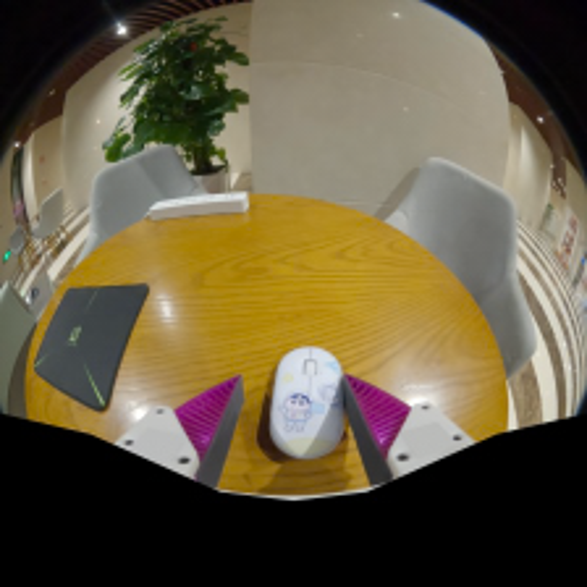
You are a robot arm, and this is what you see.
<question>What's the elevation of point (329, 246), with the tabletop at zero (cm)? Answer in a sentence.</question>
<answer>Its height is 0.0 centimeters.</answer>
